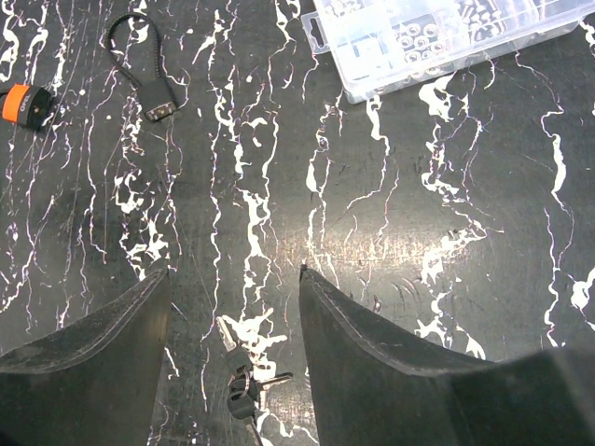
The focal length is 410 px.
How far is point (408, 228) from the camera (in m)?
0.342
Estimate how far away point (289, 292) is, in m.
0.355
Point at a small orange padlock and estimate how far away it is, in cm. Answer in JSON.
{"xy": [19, 103], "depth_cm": 43.3}
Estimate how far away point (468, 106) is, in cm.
34.9
